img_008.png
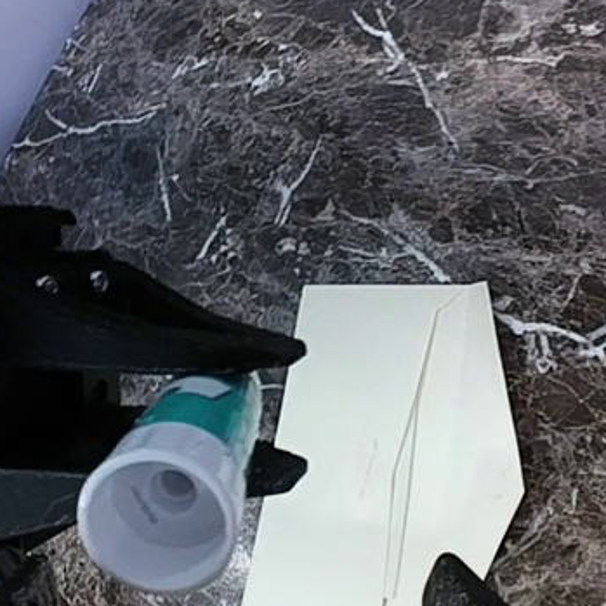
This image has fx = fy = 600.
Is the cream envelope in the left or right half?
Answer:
Right
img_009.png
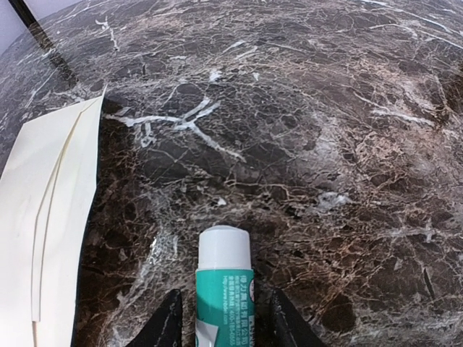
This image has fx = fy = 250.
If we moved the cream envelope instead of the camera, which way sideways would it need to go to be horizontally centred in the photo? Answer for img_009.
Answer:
Right
